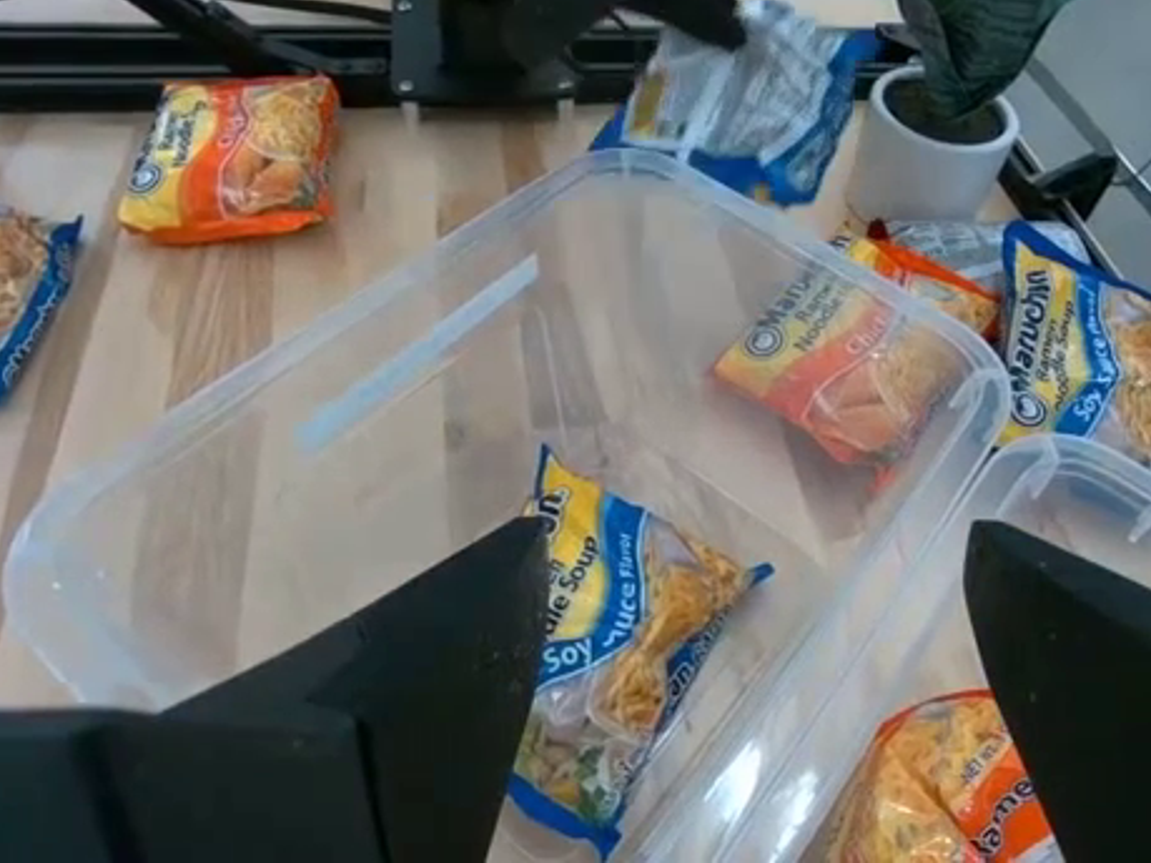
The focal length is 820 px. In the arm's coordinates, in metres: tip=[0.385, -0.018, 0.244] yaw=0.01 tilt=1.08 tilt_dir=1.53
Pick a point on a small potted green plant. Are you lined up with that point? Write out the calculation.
Small potted green plant: at (979, 6)
Where the gripper would land if it went straight down: (690, 789)
Error right in the image ≈ 0.154 m
Error up in the image ≈ 0.389 m
Image right, in the arm's axes = (cos(yaw), sin(yaw)) = (cos(0.01), sin(0.01)) = (1.000, 0.010)
Image up, in the arm's axes = (-sin(yaw), cos(yaw)) = (-0.010, 1.000)
Move = error right · image right + error up · image up = 0.154 · (1.000, 0.010) + 0.389 · (-0.010, 1.000) = (0.150, 0.391) m
Goal = tip + move = (0.385, -0.018) + (0.150, 0.391) = (0.535, 0.373) m
Length of the move = √(0.150² + 0.391²) = 0.419 m
Lined up (within 0.02 m)? 0.419 ≥ 0.02, so no
